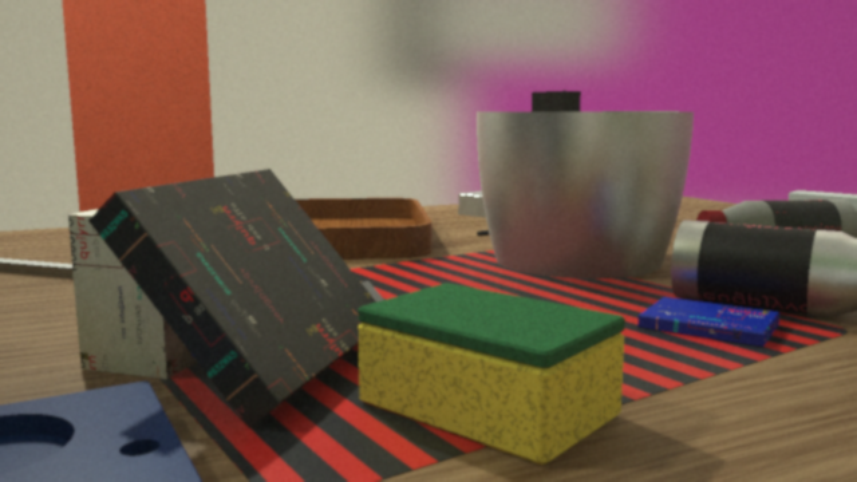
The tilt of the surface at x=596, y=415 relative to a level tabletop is 90 deg.
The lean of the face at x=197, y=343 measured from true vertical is 0 deg.
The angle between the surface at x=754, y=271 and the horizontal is 86 deg.
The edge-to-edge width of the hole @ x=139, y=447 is 1.2 cm.
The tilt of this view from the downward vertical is 80 deg.
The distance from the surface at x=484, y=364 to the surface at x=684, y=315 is 18.8 cm.
